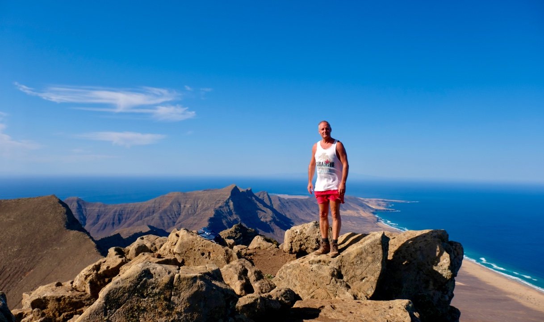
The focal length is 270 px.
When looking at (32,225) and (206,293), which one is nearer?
(206,293)

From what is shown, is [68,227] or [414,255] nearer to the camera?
[414,255]

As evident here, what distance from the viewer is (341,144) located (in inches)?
275

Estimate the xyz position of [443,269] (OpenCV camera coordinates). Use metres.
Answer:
(4.89, 3.09, 7.78)

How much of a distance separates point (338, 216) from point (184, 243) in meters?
5.63

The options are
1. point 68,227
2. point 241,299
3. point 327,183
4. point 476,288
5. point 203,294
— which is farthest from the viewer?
point 476,288

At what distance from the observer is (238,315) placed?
452cm

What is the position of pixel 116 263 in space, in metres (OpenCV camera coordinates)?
(-4.81, 3.15, 8.45)

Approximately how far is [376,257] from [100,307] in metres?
5.78

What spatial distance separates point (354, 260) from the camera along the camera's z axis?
6863 millimetres

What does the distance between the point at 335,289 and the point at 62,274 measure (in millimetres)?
29729

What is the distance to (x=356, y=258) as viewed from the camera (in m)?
6.85

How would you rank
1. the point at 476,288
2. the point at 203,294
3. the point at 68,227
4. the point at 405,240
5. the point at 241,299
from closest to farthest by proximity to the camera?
the point at 203,294 < the point at 241,299 < the point at 405,240 < the point at 68,227 < the point at 476,288

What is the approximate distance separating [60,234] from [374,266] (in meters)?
36.9

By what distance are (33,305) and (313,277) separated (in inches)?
290

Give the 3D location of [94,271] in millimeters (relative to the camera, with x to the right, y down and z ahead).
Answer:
(-5334, 3313, 8195)

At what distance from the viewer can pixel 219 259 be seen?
9148 mm

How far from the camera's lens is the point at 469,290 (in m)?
59.1

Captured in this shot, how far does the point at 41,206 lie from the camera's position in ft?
115

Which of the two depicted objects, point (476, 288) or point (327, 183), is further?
point (476, 288)

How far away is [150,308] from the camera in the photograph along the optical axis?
153 inches

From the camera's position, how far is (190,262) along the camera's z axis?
9.34 m

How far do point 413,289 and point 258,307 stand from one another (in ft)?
15.4
